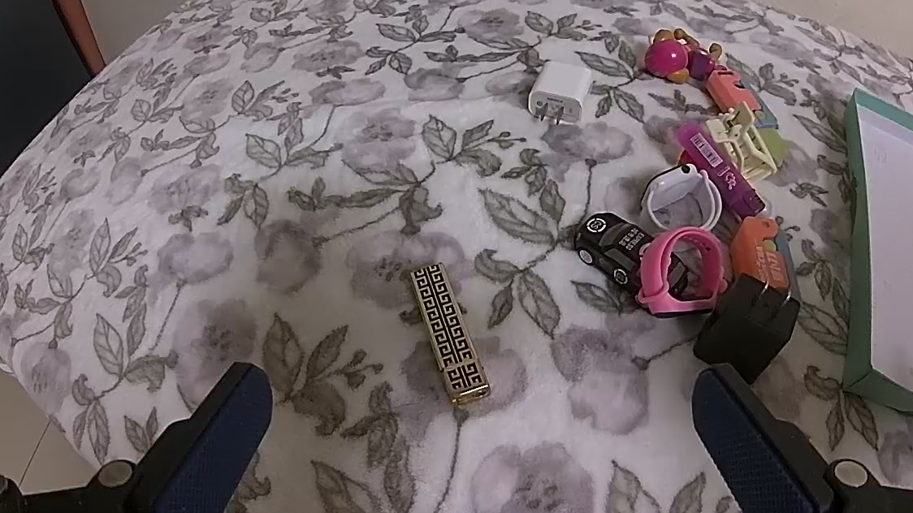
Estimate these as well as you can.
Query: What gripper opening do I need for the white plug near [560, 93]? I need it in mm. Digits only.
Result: 42
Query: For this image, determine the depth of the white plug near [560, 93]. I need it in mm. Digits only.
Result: 363
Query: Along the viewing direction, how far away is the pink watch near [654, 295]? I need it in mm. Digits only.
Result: 247
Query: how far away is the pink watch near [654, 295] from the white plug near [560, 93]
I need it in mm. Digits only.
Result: 181
